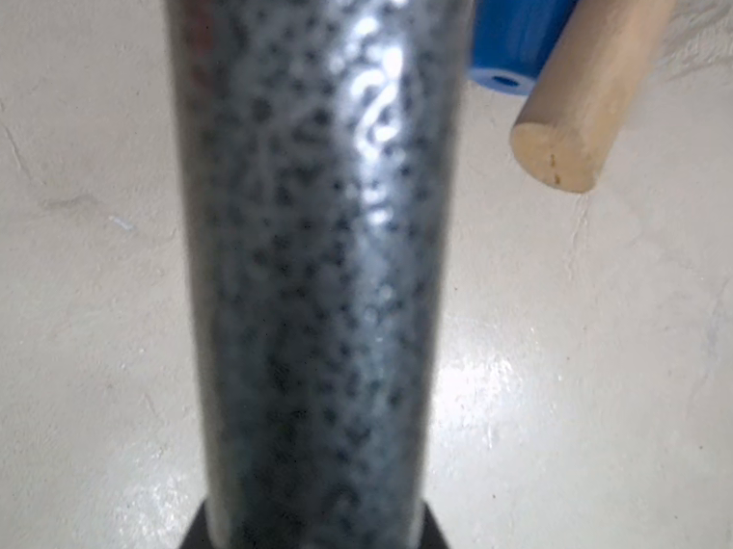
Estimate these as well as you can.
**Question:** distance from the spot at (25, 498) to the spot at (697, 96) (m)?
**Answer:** 0.324 m

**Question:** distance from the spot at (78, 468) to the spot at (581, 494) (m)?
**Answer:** 0.223 m

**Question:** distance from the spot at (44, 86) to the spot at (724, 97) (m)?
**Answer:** 0.295 m

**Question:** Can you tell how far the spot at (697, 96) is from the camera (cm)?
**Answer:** Estimated at 30.1 cm.

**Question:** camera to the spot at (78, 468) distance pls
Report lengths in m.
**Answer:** 0.251 m from the camera.

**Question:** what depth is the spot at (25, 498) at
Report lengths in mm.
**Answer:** Looks like 247 mm.

